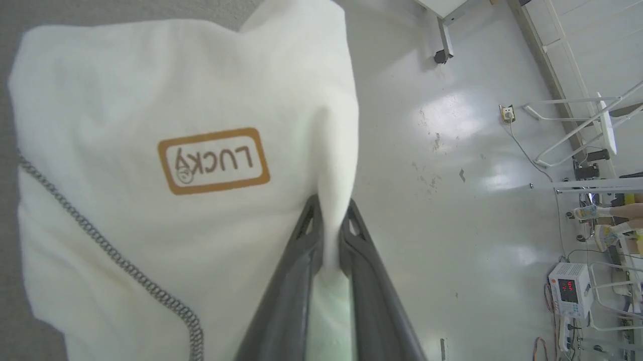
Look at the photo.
### Which lies at a shorter distance from the camera: pixel (488, 43) or pixel (431, 109)? Answer in a sentence.
Pixel (488, 43) and pixel (431, 109) differ in depth, and the closer of them is pixel (431, 109).

### I need to know which of pixel (496, 92) and pixel (451, 77) is farther from the camera. Answer in a sentence.
Of the pair pixel (496, 92) and pixel (451, 77), the one farther out is pixel (496, 92).

### Determine the distance from pixel (451, 77) to pixel (389, 44). Answer in m. Round it. Answer in a sentence.
The estimated distance from pixel (389, 44) to pixel (451, 77) is 0.4 m.

